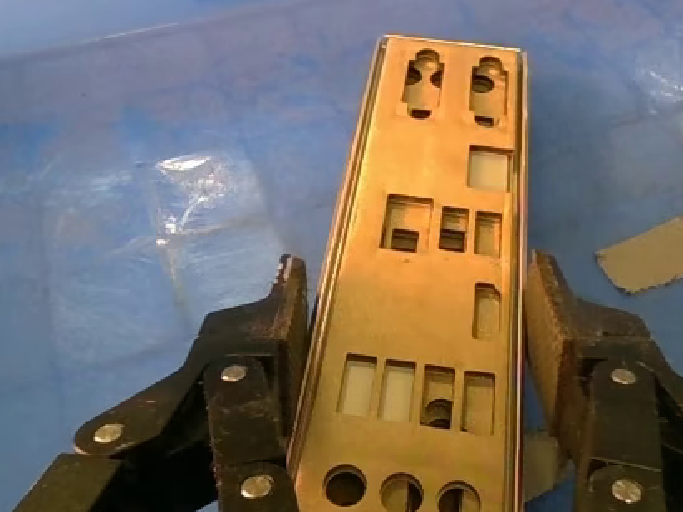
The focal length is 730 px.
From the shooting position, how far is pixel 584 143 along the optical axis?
0.743 ft

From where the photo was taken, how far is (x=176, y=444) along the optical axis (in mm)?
112

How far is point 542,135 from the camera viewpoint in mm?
229

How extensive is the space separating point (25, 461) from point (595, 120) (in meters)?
0.191

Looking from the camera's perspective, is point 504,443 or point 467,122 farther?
point 467,122

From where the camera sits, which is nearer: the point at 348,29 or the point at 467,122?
the point at 467,122

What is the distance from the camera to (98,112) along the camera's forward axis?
238 millimetres

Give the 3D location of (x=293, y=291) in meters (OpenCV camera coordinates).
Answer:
(-0.010, 0.008, 0.152)

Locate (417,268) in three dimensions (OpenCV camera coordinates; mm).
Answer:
(18, 3, 167)

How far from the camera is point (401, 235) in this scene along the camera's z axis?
0.177 meters

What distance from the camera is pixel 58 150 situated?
22.8 cm

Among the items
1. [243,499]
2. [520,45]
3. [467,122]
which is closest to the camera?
[243,499]

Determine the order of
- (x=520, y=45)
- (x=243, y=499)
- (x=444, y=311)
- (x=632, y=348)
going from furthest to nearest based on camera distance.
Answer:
(x=520, y=45) → (x=444, y=311) → (x=632, y=348) → (x=243, y=499)

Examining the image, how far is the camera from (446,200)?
178 mm

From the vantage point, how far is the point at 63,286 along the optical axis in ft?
0.641

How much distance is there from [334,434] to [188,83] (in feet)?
0.485

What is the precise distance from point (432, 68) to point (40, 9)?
13.4 centimetres

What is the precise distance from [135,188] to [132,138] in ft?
0.072

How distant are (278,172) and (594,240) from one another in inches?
3.74

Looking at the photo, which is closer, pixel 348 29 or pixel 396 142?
pixel 396 142

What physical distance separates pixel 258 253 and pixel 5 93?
11.1 cm

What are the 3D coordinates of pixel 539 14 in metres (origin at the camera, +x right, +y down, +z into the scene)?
(0.075, -0.091, 0.270)

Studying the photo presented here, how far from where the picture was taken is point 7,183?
219 millimetres
